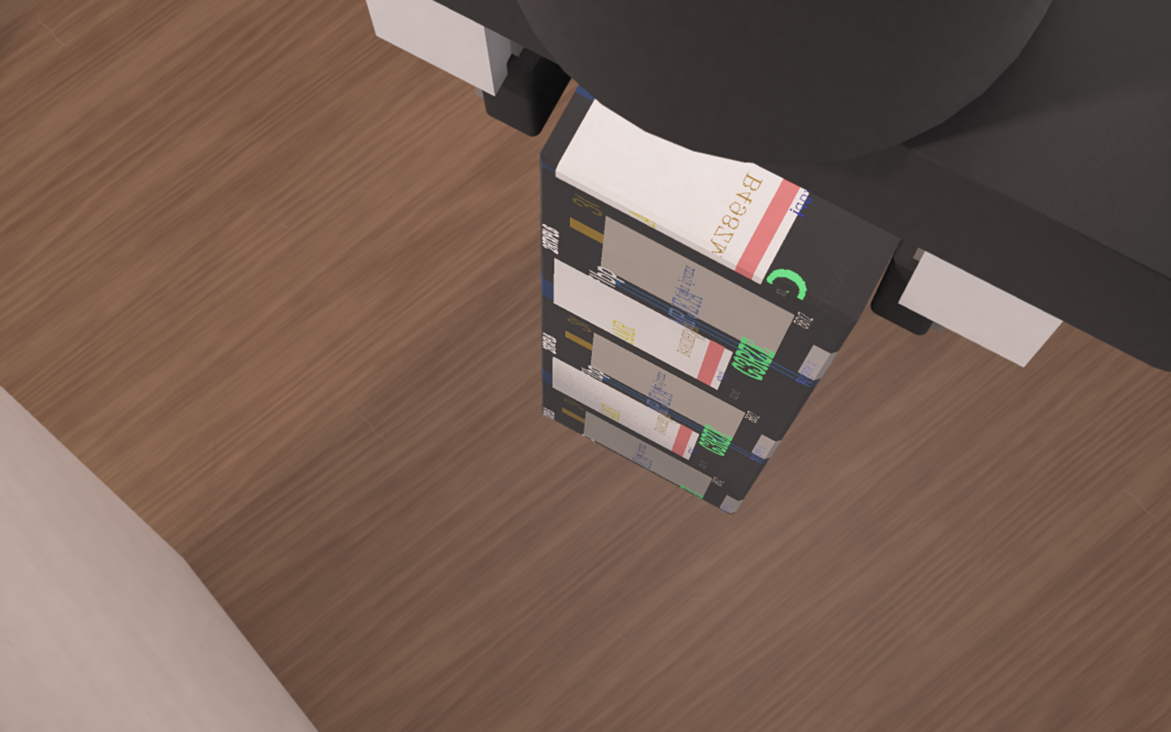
Tell me the distance between the camera and pixel x=1089, y=559. Give it in metres. A rough figure will do. Just the number. Answer: 1.56
Between pixel x=1109, y=295 and pixel x=530, y=156, which is at greater depth? Answer: pixel x=530, y=156
What's the z-distance of pixel x=733, y=508 from the camera in metres? A rough figure will do. Just the number. Answer: 0.47
How far into the scene is pixel x=1038, y=113, counting from the camera in metres? A rough figure will do. Just the number. Answer: 0.23
I want the depth gap: how far behind pixel x=734, y=343 is pixel x=104, y=528 in metres? A rough figure will do. Just the number. Answer: 0.69
What is the direct line distance between pixel x=734, y=343 and pixel x=733, y=508 in metres? A rough figure will do. Just the number. Answer: 0.14
